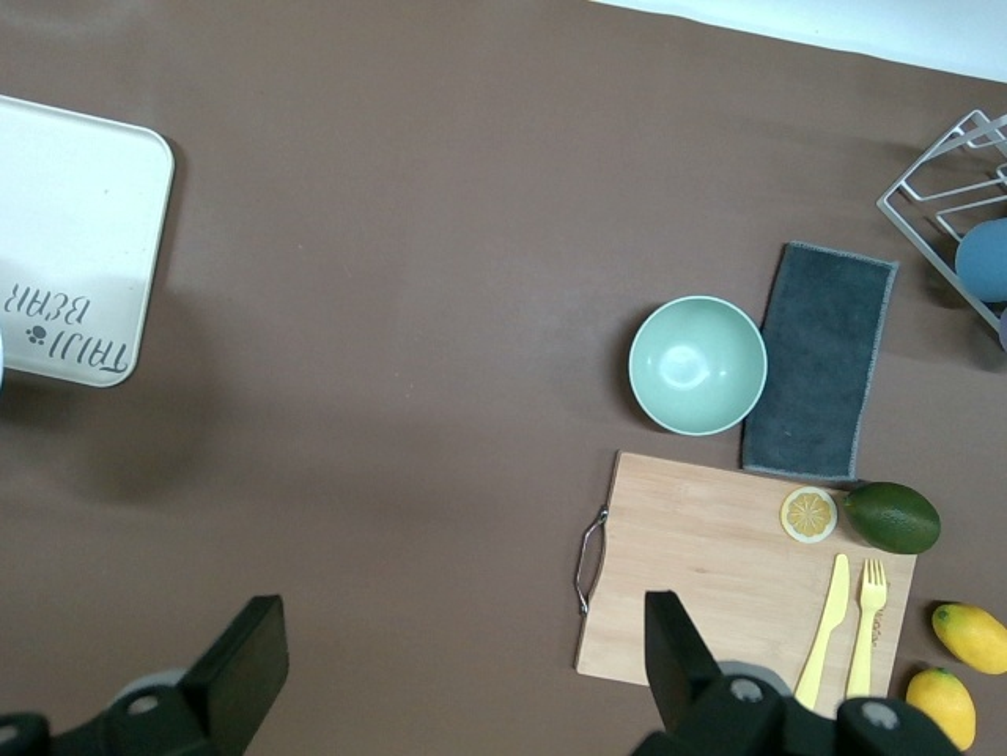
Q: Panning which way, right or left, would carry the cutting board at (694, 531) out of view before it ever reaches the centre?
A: left
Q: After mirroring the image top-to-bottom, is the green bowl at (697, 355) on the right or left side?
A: right
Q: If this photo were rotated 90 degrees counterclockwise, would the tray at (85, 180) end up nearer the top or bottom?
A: bottom
